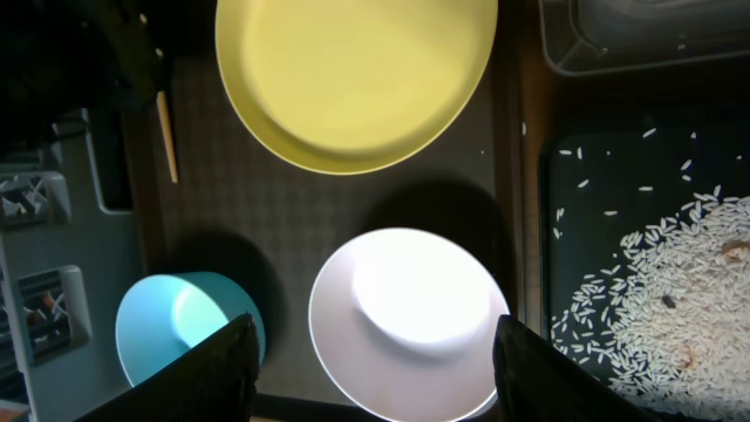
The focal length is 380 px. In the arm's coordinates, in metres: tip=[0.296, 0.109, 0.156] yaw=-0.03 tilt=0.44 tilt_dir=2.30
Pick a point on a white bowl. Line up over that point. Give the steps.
White bowl: at (407, 300)
Going straight down, the gripper lands at: (445, 239)
Error right in the picture ≈ -0.027 m
Error up in the picture ≈ -0.047 m
Picture right, in the arm's axes = (cos(yaw), sin(yaw)) = (cos(-0.03), sin(-0.03)) = (1.000, -0.030)
Picture up, in the arm's axes = (-sin(yaw), cos(yaw)) = (0.030, 1.000)
Move = error right * picture right + error up * picture up = -0.027 * (1.000, -0.030) + (-0.047) * (0.030, 1.000) = (-0.028, -0.046) m
Goal = tip + move = (0.296, 0.109) + (-0.028, -0.046) = (0.268, 0.063) m
Length of the move = sqrt((-0.028)^2 + (-0.046)^2) = 0.054 m
Lined up before moving (within 0.02 m)? 0.054 >= 0.02, so no
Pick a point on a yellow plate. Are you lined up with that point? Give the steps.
Yellow plate: at (353, 72)
Going straight down, the gripper lands at: (445, 239)
Error right in the picture ≈ -0.066 m
Error up in the picture ≈ 0.107 m
Picture right, in the arm's axes = (cos(yaw), sin(yaw)) = (cos(-0.03), sin(-0.03)) = (1.000, -0.030)
Picture up, in the arm's axes = (-sin(yaw), cos(yaw)) = (0.030, 1.000)
Move = error right * picture right + error up * picture up = -0.066 * (1.000, -0.030) + 0.107 * (0.030, 1.000) = (-0.063, 0.109) m
Goal = tip + move = (0.296, 0.109) + (-0.063, 0.109) = (0.233, 0.218) m
Length of the move = sqrt((-0.063)^2 + 0.109^2) = 0.126 m
Lined up (within 0.02 m)? 0.126 >= 0.02, so no
